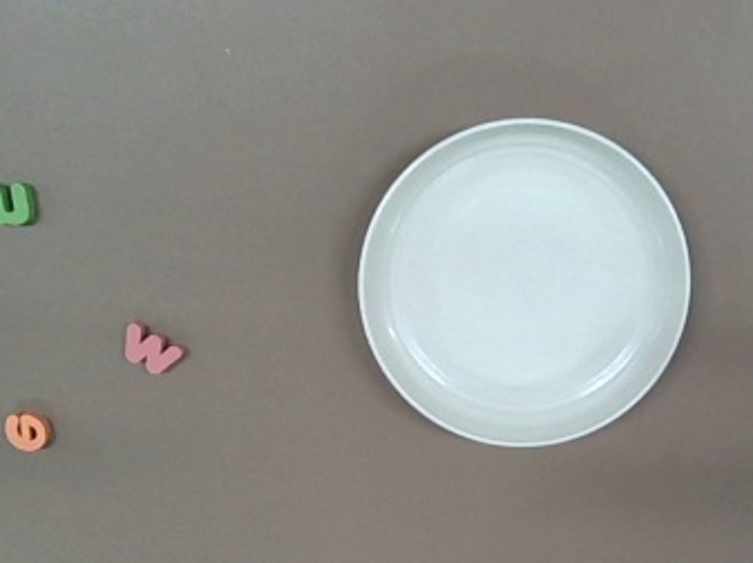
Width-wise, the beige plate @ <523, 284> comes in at 198mm.
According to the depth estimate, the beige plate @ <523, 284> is 537mm from the camera.
